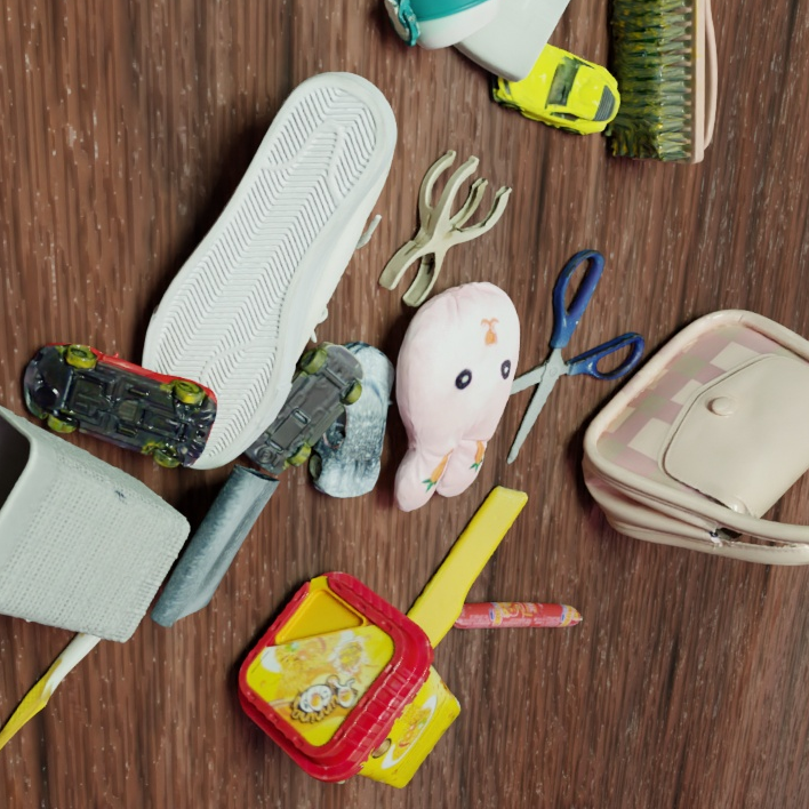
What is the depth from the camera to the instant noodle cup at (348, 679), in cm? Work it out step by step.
Edge pixels: (266, 629), (429, 752)
True size parallel to the image plane ~ 13.9 cm
Size in the image = sqrt((429 - 266)**2 + (752 - 629)**2) = 204 px
Focal length ~ 1050 px
Depth = focal length * true size / size in the image = 1050 * 13.9 / 204 = 71.5 cm
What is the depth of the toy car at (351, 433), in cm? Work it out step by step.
Edge pixels: (381, 351), (334, 497)
True size parallel to the image plane ~ 10.2 cm
Size in the image = sqrt((381 - 334)**2 + (497 - 351)**2) = 153 px
Depth = focal length * true size / size in the image = 1050 * 10.2 / 153 = 70.0 cm
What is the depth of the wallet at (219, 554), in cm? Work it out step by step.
Edge pixels: (257, 470), (164, 627)
True size parallel to the image plane ~ 10.8 cm
Size in the image = sqrt((257 - 164)**2 + (627 - 470)**2) = 182 px
Depth = focal length * true size / size in the image = 1050 * 10.8 / 182 = 62.3 cm
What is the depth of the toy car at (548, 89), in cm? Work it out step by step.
Edge pixels: (496, 78), (608, 125)
True size parallel to the image plane ~ 8.1 cm
Size in the image = sqrt((608 - 496)**2 + (125 - 78)**2) = 121 px
Depth = focal length * true size / size in the image = 1050 * 8.1 / 121 = 70.3 cm
